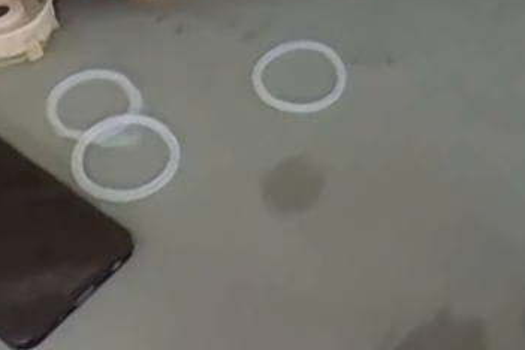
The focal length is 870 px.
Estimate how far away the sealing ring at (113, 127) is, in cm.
49.2
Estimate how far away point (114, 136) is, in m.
0.511
